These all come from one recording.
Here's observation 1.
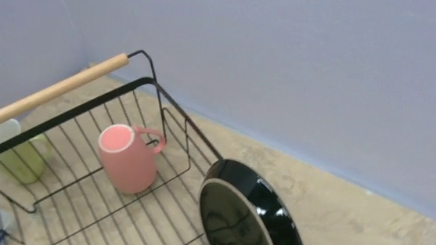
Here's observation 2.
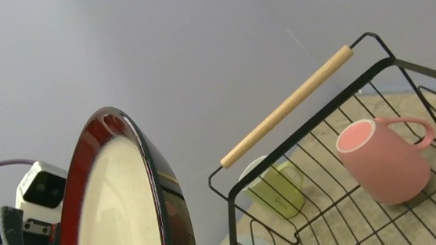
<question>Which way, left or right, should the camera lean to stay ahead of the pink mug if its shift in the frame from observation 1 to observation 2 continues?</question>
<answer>right</answer>
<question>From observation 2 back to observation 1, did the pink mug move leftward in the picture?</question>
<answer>yes</answer>
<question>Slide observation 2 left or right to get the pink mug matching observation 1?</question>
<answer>left</answer>
